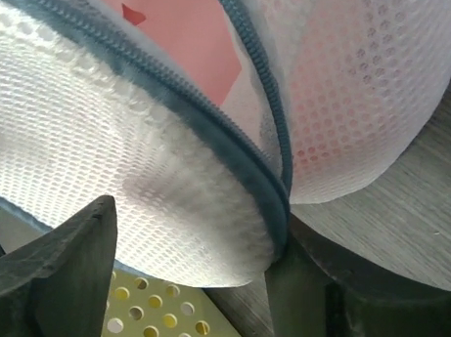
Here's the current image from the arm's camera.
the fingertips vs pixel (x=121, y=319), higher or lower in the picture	higher
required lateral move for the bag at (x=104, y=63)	left
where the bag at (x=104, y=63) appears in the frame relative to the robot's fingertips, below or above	above
